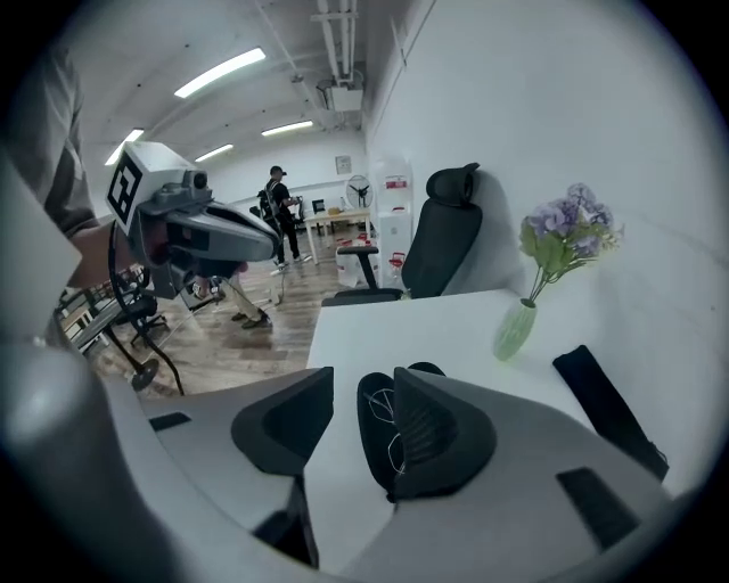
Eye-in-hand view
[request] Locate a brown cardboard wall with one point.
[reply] brown cardboard wall not visible
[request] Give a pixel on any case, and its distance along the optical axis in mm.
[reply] 377,423, 195 mm
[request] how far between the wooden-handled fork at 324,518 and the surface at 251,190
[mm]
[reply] wooden-handled fork not found
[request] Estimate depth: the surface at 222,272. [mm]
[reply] 176
